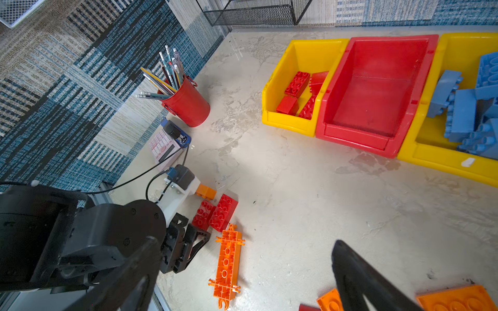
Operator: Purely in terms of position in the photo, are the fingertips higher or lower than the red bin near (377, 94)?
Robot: lower
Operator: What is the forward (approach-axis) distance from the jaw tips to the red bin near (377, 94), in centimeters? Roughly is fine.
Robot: 29
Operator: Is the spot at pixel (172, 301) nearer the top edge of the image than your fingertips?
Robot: no
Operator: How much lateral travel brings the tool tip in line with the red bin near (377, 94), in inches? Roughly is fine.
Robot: right by 10
